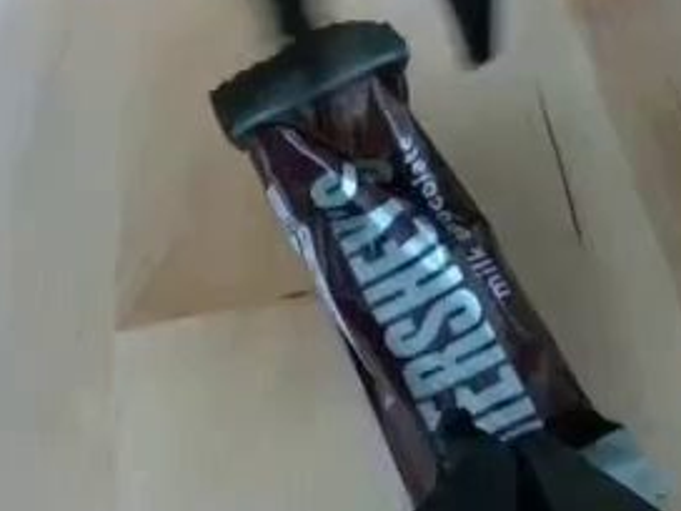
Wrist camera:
Q1. Give the 3D distance separating the dark chocolate bar at pixel 424,299 and the point at 163,409. Answer in m. Roughly is fine.
A1. 0.04 m

Q2. What's the range from the camera to the dark chocolate bar at pixel 424,299 (m)? Roughly is fine.
A2. 0.11 m

Q3. Work out how far the point at 76,309 is from the camera's viewpoint. Answer in m. Roughly is fine.
A3. 0.14 m

Q4. Estimate the distance from the camera to the point at 501,151. Answer in m. Roughly is fine.
A4. 0.13 m

